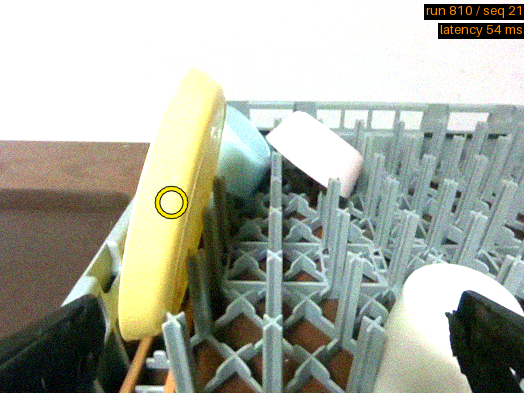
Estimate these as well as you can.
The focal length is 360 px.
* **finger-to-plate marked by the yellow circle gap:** 94mm.
